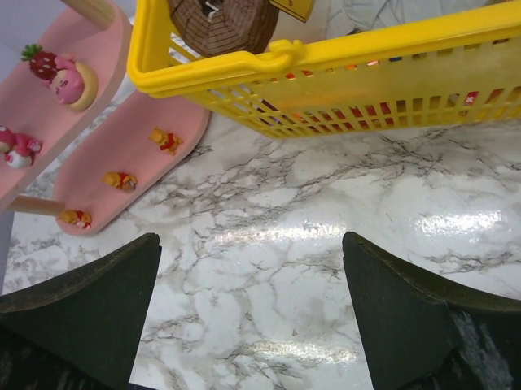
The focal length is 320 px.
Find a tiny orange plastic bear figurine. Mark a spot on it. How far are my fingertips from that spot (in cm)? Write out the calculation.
Where the fingertips would meet: at (249, 238), depth ~ 14.9 cm
Tiny orange plastic bear figurine: at (168, 141), depth ~ 49.9 cm
Forward = object depth - fingertip depth = 49.9 - 14.9 = 35.0 cm
Right of the fingertips ~ -14.1 cm
Down from the fingertips ~ -10.6 cm
Distance = sqrt(forward**2 + right**2 + down**2) = sqrt(35.0**2 + (-14.1)**2 + (-10.6)**2) = 39.2 cm
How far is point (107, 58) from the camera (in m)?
0.367
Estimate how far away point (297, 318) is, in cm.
41.7
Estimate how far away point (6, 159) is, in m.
0.381
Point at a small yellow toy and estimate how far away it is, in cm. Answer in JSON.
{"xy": [80, 218], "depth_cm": 55.9}
